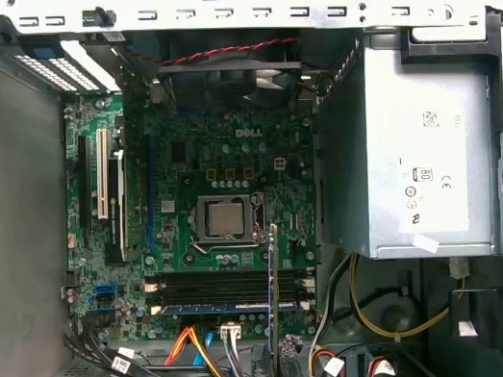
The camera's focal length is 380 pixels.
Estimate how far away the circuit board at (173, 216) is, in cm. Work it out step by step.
Actual size ≈ 24.2 cm
Opposite edges: (67, 216), (314, 216)
Apparent size = 314 - 67 = 247 px
Distance from the camera = focal length * actual size / apparent size = 380 * 24.2 / 247 = 37.2 cm
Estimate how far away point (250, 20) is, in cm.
21.9
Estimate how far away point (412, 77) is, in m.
0.234
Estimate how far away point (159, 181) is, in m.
0.375
